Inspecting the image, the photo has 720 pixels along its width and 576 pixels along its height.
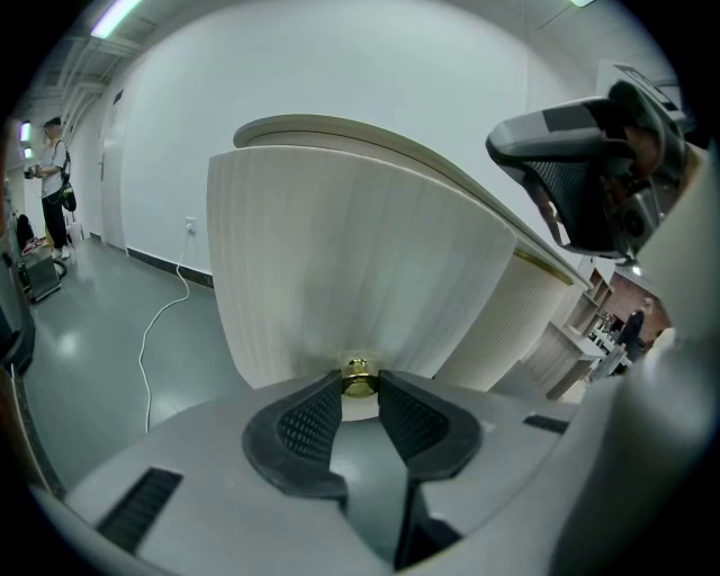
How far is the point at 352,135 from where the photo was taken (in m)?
0.138

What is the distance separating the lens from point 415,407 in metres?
0.074

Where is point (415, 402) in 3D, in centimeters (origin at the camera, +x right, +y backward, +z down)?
(2.8, -7.4, 5.8)

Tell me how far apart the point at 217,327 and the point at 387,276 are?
1.151 metres

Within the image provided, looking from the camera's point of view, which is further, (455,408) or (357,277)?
(357,277)

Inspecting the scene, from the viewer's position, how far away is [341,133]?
0.137 m

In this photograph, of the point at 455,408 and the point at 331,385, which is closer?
the point at 455,408

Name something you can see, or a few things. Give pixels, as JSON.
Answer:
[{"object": "brass knob", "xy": [359, 370]}]

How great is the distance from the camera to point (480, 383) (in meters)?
0.569

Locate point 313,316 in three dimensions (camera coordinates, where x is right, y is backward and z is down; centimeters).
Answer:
(-3.1, -10.9, 1.9)

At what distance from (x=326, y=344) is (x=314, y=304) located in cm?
3.1

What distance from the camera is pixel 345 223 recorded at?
0.306 feet

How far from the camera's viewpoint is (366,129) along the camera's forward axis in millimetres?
123

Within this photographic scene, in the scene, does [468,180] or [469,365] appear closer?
[468,180]

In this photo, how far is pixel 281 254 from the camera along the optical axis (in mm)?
98

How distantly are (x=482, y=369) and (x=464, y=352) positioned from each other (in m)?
0.103

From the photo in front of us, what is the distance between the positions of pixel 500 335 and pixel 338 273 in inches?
27.32

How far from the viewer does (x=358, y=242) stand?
9.7 centimetres
